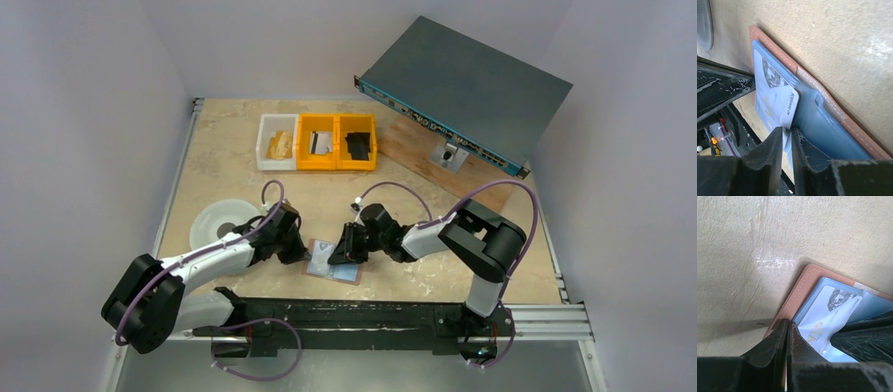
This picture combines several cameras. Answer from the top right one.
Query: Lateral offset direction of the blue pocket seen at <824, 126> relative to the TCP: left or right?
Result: Going by the photo, right.
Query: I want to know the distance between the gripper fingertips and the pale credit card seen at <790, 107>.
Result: It measures 3 cm.
